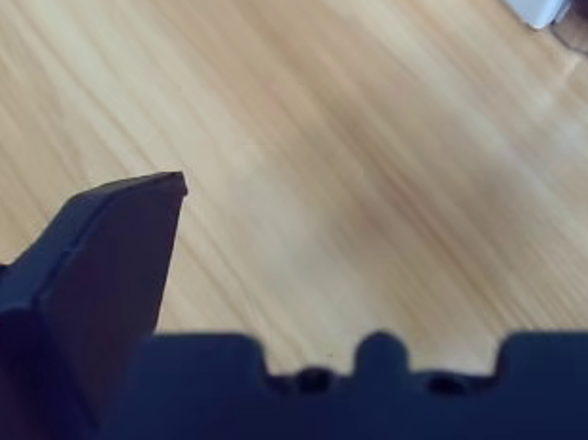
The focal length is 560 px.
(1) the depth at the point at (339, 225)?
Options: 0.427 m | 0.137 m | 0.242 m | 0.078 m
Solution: 0.242 m
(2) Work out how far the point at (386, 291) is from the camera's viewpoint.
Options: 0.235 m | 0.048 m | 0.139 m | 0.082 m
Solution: 0.235 m
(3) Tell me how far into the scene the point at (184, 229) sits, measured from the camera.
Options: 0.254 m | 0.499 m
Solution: 0.254 m
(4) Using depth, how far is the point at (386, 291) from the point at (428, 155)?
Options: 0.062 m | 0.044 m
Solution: 0.062 m
